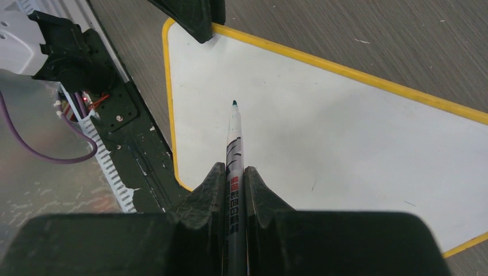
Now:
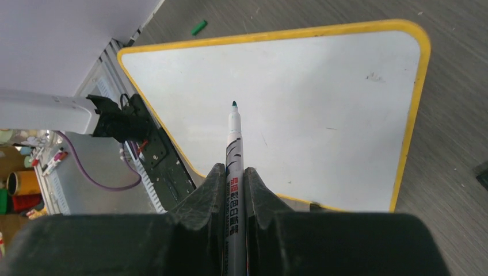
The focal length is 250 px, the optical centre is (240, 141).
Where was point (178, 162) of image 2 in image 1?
[152, 128]
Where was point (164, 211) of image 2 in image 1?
[127, 189]
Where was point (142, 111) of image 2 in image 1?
[102, 55]
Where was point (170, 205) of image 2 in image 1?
[135, 183]
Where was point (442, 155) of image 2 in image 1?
hidden
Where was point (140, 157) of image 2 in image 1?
[91, 115]
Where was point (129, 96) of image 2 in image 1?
[83, 29]
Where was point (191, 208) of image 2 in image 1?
on the gripper
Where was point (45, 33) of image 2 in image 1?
out of view
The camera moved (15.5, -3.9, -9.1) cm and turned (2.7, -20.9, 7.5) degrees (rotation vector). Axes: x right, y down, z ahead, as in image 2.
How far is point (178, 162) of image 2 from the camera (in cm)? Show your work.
Same point in image 1: (152, 128)
Lens distortion: small
Without the rotation = (152, 128) rotated by (-2.7, 20.9, -7.5) degrees = (246, 145)
Parallax in x = 246 - 178 = 68 px
Pixels from centre = 246 - 240 = 6 px
Depth = (focal length * move right - pixels from centre * move ahead) / parallax = (250 * 15.5 - 6 * (-9.1)) / 68 = (3875 - (-54.6)) / 68 = 3929.6 / 68 = 57.8 cm
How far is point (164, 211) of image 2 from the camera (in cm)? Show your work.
Same point in image 1: (127, 189)
Lens distortion: small
Without the rotation = (127, 189) rotated by (-2.7, 20.9, -7.5) degrees = (231, 204)
Parallax in x = 231 - 164 = 67 px
Pixels from centre = 231 - 240 = -9 px
Depth = (focal length * move right - pixels from centre * move ahead) / parallax = (250 * 15.5 - (-9) * (-9.1)) / 67 = (3875 - 81.9) / 67 = 3793.1 / 67 = 56.6 cm
